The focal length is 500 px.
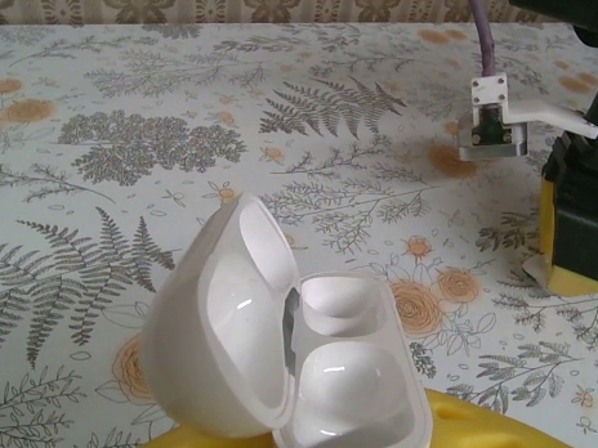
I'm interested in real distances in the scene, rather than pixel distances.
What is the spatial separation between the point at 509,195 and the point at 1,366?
1.185ft

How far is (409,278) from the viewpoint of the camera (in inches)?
12.56

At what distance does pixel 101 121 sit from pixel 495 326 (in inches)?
12.51

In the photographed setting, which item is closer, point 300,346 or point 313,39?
point 300,346

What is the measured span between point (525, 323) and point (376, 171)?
161 millimetres

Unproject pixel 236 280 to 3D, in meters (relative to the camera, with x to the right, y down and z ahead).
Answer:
(-0.009, 0.008, 0.073)

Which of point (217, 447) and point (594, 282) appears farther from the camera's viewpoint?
point (594, 282)

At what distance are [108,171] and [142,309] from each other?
120 millimetres

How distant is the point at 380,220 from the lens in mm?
355

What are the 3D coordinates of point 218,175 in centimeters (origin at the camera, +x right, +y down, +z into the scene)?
(-5.7, -3.4, 36.5)

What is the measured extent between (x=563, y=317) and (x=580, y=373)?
0.137ft

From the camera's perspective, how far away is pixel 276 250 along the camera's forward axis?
9.1cm

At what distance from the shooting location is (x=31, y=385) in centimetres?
23.8

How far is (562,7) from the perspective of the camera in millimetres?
269

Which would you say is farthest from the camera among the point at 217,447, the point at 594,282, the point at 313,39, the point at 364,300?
the point at 313,39

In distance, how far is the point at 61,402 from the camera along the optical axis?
234 mm

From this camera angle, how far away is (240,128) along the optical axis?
0.412 meters

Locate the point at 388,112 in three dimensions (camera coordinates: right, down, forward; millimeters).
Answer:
(84, -104, 467)

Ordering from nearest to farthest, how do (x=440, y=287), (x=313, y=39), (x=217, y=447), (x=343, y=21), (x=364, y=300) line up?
1. (x=217, y=447)
2. (x=364, y=300)
3. (x=440, y=287)
4. (x=313, y=39)
5. (x=343, y=21)

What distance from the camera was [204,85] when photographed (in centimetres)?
45.2

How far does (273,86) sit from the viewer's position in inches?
18.48

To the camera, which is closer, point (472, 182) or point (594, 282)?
point (594, 282)

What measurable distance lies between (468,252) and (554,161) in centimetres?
8.4
